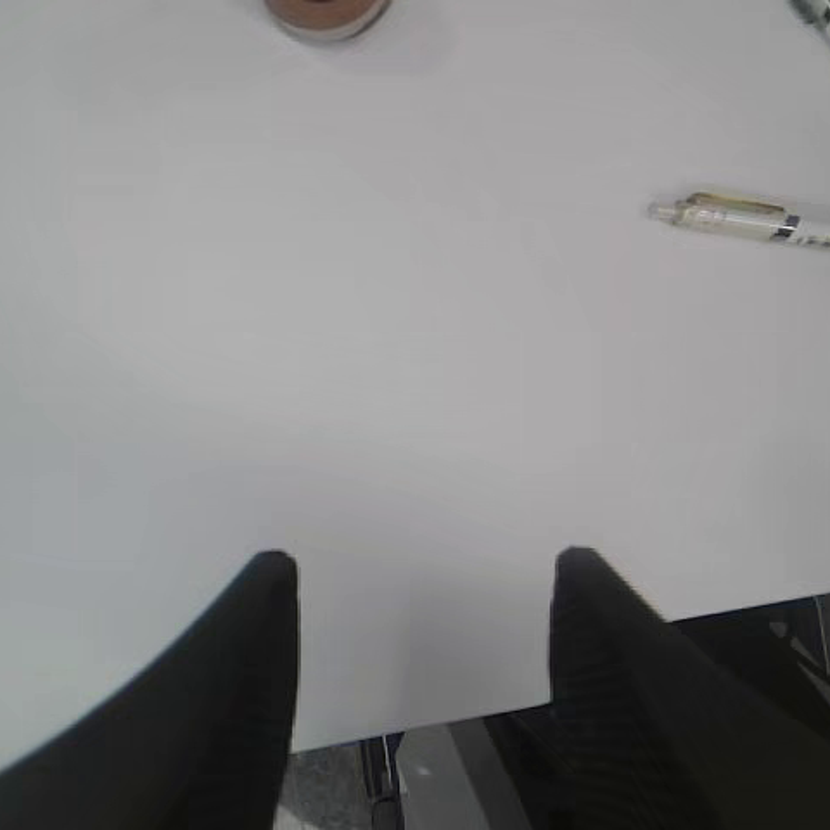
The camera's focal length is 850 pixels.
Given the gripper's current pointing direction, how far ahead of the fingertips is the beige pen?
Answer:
26.0 centimetres along the approach axis.
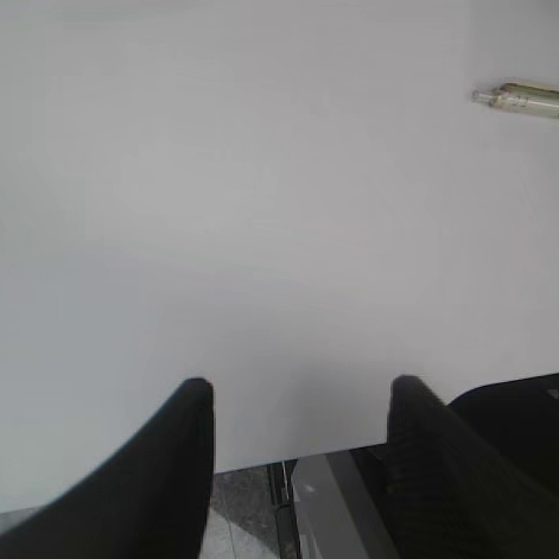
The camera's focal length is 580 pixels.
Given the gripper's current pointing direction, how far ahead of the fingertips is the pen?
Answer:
25.7 centimetres along the approach axis.
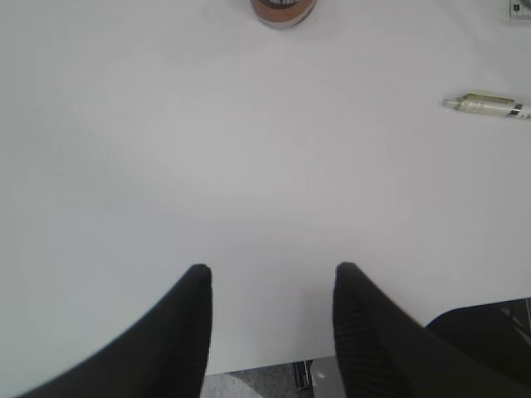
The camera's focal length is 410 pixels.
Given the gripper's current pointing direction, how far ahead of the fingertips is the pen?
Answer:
24.5 centimetres along the approach axis.
